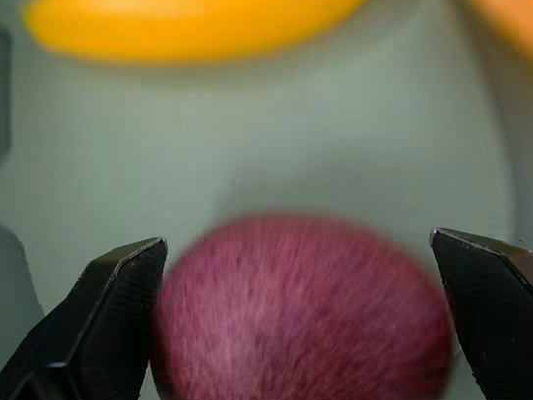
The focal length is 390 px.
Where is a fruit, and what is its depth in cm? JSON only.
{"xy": [301, 334], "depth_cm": 7.1}
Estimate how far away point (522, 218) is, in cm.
11.6
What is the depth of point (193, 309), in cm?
7.7
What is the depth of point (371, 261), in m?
0.08
